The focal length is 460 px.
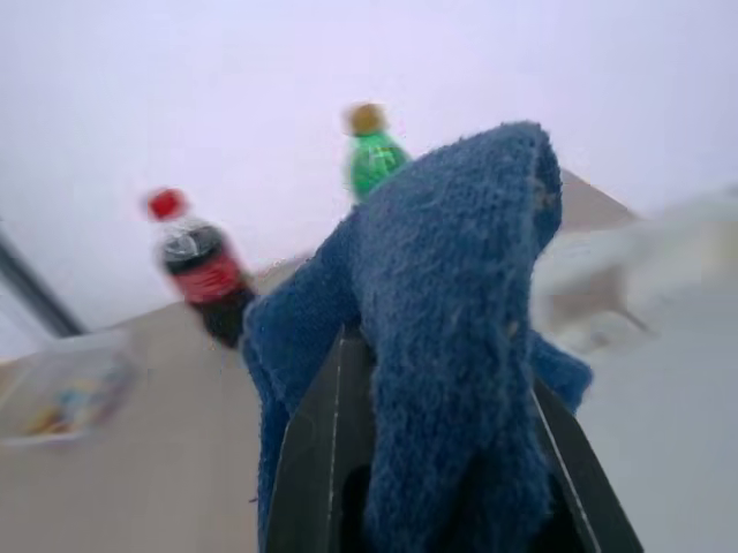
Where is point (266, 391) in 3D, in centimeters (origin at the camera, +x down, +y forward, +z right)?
(2.9, 11.4, -2.4)

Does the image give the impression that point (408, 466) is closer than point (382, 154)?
Yes

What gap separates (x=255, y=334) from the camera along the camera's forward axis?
0.372 ft

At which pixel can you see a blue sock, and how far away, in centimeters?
(450, 334), 5.8 centimeters

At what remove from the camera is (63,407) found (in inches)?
16.71

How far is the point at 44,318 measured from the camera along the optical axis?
65.3cm

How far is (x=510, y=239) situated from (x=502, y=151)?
1.9cm

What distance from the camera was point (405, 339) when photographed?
6.0 cm

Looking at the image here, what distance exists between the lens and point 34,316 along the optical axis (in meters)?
0.648

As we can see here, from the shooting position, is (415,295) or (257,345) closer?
(415,295)

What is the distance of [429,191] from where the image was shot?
0.071m

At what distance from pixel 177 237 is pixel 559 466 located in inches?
16.04

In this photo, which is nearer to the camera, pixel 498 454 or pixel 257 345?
pixel 498 454

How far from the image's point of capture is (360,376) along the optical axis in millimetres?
70

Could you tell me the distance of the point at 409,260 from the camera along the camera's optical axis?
6.4 centimetres

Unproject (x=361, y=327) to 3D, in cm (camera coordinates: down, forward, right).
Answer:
(1.0, 9.1, 0.0)

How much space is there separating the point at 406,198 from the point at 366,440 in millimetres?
38

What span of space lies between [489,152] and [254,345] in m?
0.074
